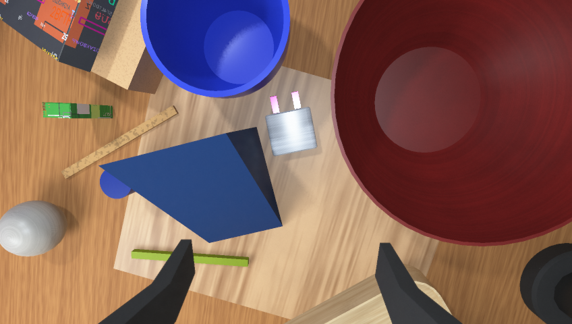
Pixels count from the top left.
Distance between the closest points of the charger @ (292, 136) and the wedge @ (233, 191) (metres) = 0.010
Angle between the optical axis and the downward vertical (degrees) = 8
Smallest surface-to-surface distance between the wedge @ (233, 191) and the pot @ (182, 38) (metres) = 0.026
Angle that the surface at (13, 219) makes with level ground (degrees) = 37
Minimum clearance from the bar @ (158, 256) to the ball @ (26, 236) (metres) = 0.069
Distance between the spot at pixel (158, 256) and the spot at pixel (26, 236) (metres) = 0.121
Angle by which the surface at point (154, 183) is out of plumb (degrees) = 39
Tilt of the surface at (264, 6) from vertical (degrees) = 15
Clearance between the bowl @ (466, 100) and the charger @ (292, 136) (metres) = 0.046
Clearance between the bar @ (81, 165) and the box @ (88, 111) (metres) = 0.021
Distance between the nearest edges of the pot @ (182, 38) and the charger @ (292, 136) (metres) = 0.015
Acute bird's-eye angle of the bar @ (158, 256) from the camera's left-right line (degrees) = 3
